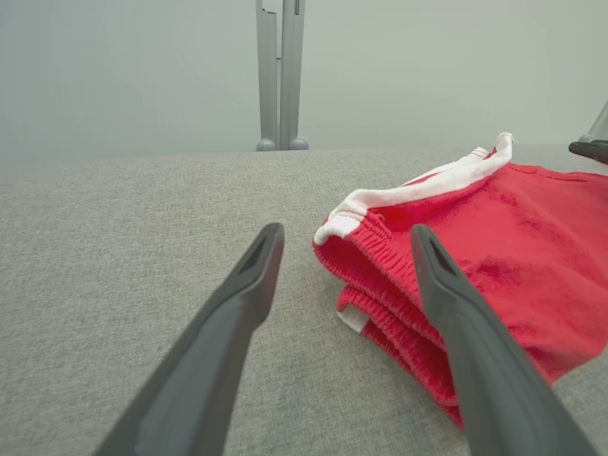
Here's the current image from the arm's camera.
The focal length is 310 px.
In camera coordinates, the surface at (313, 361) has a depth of 151 mm.
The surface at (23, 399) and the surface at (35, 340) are 29 mm apart.
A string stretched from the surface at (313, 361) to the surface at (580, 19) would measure 966 mm.
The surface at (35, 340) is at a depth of 156 mm.
